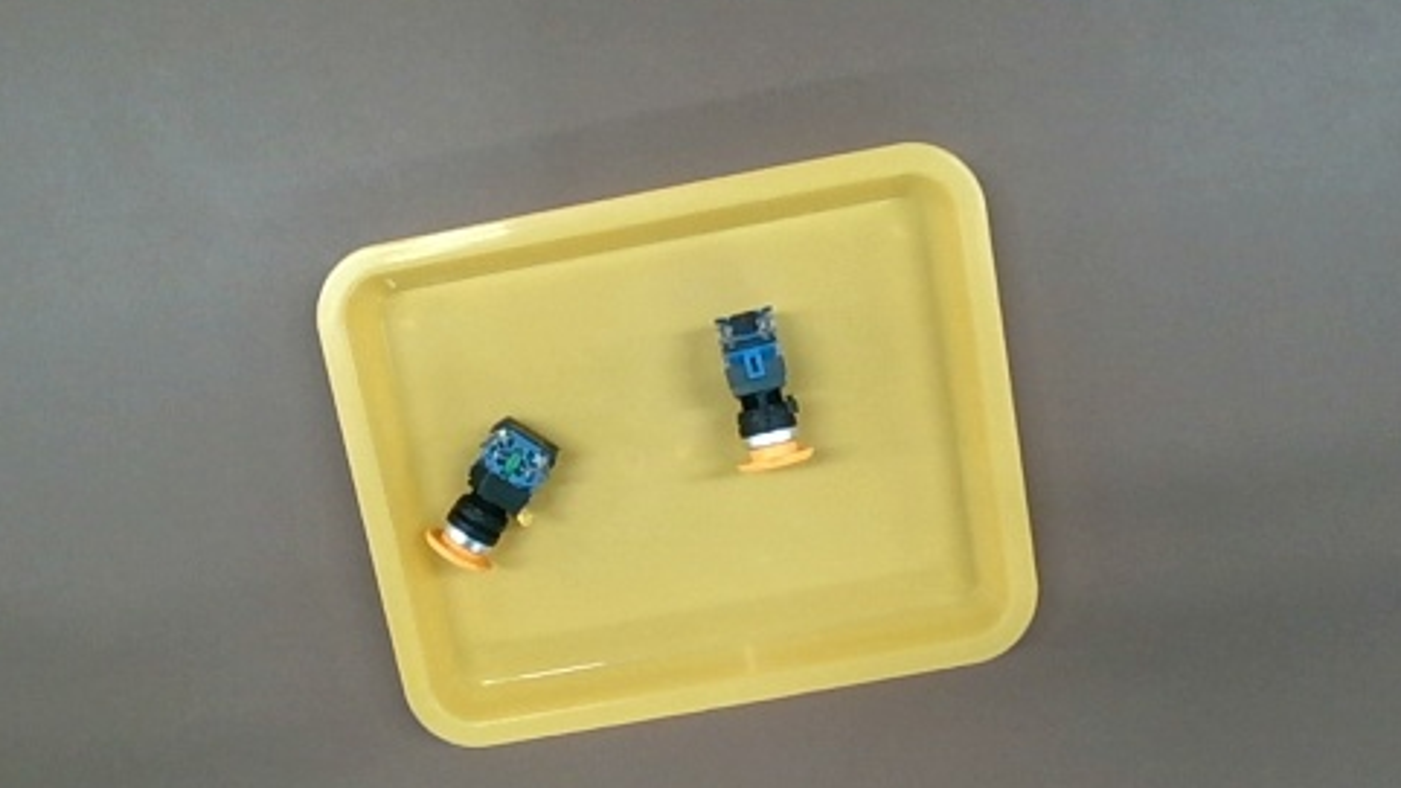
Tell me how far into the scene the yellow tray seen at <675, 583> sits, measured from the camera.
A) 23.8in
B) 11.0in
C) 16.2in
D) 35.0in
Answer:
A
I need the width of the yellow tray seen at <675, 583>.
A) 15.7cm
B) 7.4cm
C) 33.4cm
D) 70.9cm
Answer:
C
